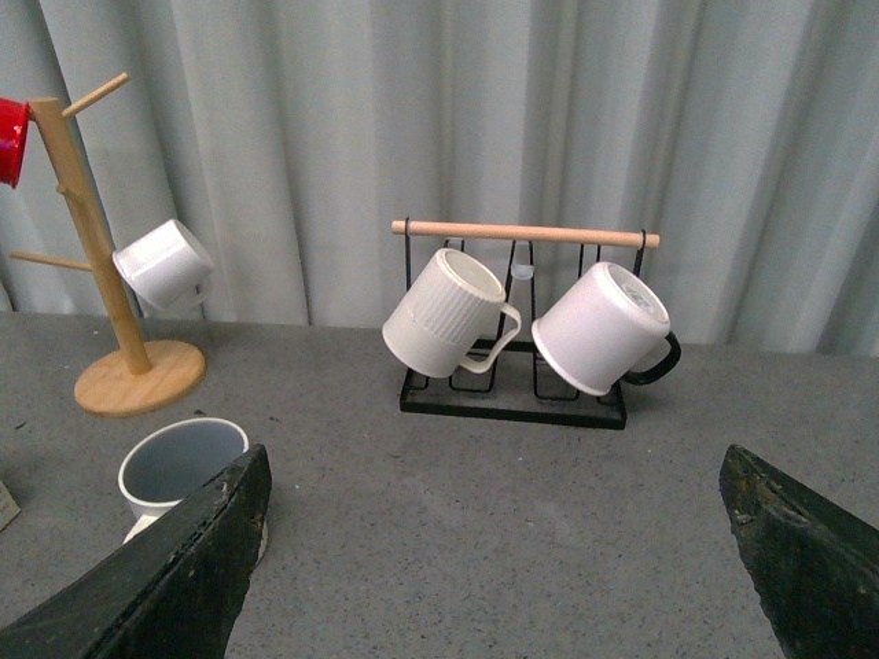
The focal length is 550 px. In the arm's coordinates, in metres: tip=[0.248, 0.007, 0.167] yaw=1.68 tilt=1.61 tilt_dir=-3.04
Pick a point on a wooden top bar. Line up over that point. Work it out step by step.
Wooden top bar: at (522, 232)
Where the gripper would land: below the picture
Error right in the picture ≈ 0.066 m
Error up in the picture ≈ 0.422 m
Picture right, in the arm's axes = (cos(yaw), sin(yaw)) = (cos(1.68), sin(1.68)) = (-0.109, 0.994)
Picture up, in the arm's axes = (-sin(yaw), cos(yaw)) = (-0.994, -0.109)
Move = error right * picture right + error up * picture up = 0.066 * (-0.109, 0.994) + 0.422 * (-0.994, -0.109) = (-0.427, 0.020) m
Target = tip + move = (0.248, 0.007) + (-0.427, 0.020) = (-0.179, 0.027) m
Length of the move = sqrt((-0.427)^2 + 0.020^2) = 0.427 m
Lined up to begin with (within 0.02 m)? 0.427 >= 0.02, so no
